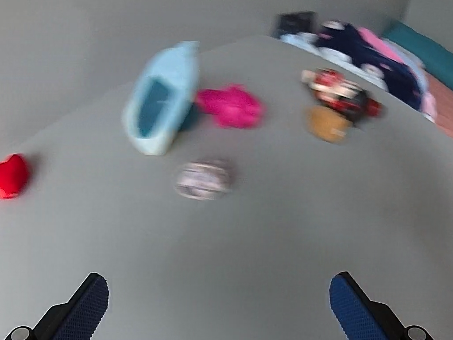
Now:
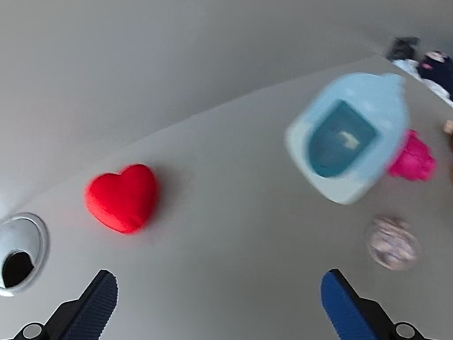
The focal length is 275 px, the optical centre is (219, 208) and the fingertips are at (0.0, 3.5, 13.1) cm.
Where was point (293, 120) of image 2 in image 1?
[126, 101]
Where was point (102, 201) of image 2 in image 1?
out of view
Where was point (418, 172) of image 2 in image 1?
[241, 118]
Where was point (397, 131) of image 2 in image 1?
[189, 85]
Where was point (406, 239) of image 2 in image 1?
[213, 173]
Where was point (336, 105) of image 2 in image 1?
[153, 80]
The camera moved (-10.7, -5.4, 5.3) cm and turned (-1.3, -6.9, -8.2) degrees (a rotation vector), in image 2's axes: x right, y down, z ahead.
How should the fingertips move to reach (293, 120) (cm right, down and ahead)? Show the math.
Same point in image 1: (126, 101)
Lens distortion: too large to triangulate
Depth: about 24.1 cm
Right of the camera: about 6.9 cm
Down from the camera: about -8.1 cm
Offset = (right, down, depth) - fingertips = (6.9, -8.1, 24.1) - (0.0, 3.5, 13.1) = (6.9, -11.6, 11.0) cm
Between the fingers? no
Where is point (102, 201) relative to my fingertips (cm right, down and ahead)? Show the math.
Same point in image 1: out of view, so can't triangulate
Depth: about 15.5 cm
Right of the camera: about -7.1 cm
Down from the camera: about -0.4 cm
Offset = (right, down, depth) - fingertips = (-7.1, -0.4, 15.5) - (0.0, 3.5, 13.1) = (-7.1, -3.9, 2.4) cm
Between the fingers? no
